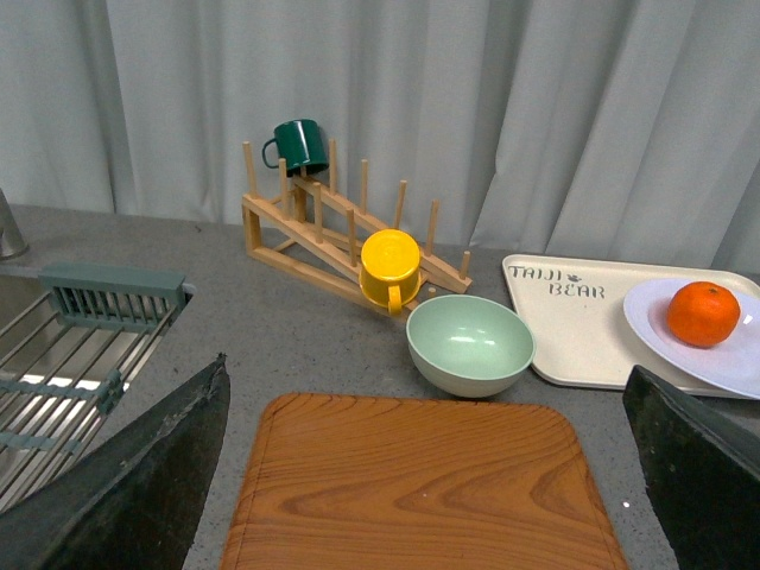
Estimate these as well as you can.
What side-to-side motion aligns the claw with the wooden board seen at (388,483), in millimetres?
left by 2mm
tcp to the wooden board seen at (388,483) along the approach axis, how far
Options: 284mm | 185mm
185mm
